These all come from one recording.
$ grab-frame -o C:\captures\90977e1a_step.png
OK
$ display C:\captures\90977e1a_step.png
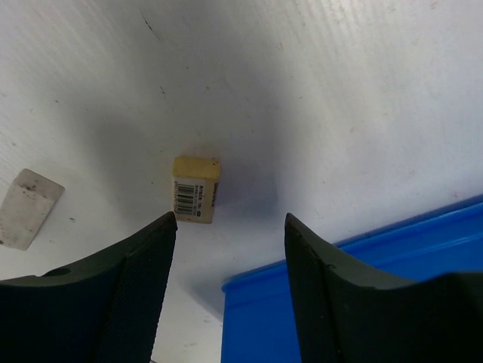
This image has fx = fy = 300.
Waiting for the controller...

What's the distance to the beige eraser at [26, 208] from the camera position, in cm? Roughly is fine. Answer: 15 cm
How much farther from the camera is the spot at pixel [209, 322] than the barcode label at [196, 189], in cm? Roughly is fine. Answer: 11 cm
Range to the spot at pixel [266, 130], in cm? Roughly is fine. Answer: 13 cm
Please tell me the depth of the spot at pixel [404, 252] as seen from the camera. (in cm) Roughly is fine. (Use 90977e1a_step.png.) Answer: 16 cm
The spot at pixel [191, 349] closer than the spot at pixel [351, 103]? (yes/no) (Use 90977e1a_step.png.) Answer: no
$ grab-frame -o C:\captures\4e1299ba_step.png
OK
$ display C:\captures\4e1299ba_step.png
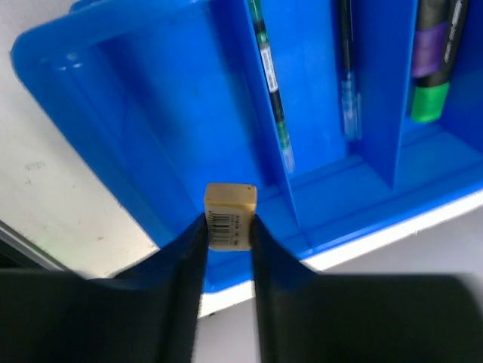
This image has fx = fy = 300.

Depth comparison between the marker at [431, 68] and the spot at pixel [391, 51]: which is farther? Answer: the marker at [431, 68]
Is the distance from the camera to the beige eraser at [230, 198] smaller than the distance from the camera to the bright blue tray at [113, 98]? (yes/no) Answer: yes
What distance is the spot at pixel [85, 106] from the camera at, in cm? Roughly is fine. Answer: 13 cm
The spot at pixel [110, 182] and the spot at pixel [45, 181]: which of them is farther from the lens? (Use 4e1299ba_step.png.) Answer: the spot at pixel [45, 181]
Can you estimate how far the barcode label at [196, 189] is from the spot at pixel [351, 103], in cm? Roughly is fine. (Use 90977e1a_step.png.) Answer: 8 cm
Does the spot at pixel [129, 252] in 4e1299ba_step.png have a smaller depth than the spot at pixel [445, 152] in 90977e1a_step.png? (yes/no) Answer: no
